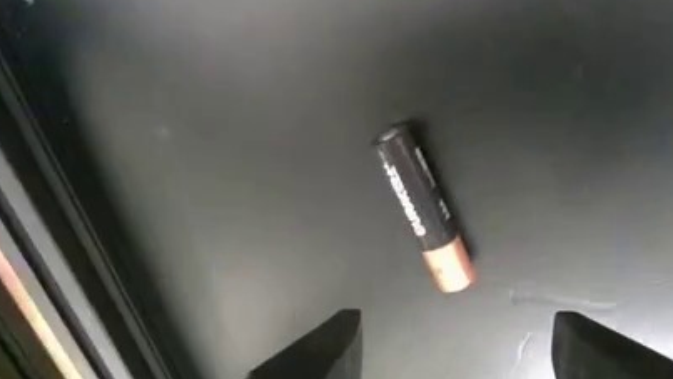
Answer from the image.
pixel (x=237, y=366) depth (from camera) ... 20.7 cm
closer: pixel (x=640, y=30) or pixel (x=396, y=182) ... Pixel (x=640, y=30)
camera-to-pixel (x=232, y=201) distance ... 16.9 cm
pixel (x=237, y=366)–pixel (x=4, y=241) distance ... 8.9 cm
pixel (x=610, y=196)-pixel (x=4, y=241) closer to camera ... Pixel (x=610, y=196)
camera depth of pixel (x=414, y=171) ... 13.9 cm
